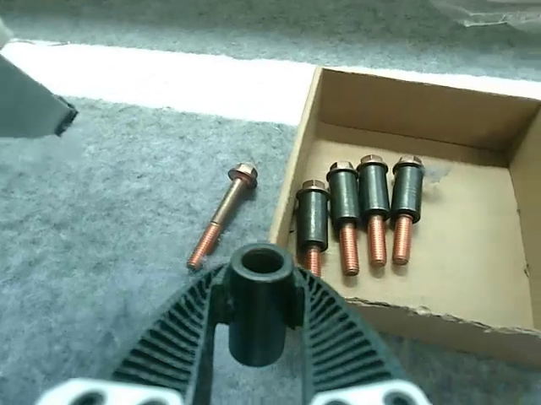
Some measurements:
The black sleeve at pixel (x=260, y=319) appears at a camera distance of 0.114 metres.
The depth of the spot at (x=400, y=345) is 0.199 metres.
The Euclidean distance from the spot at (x=494, y=266) to the spot at (x=446, y=73) measures 0.181 metres.
The spot at (x=321, y=324) has a depth from the camera of 0.096 metres.
Measured from the camera, the spot at (x=446, y=73) sits behind the spot at (x=284, y=217) by 0.135 metres.
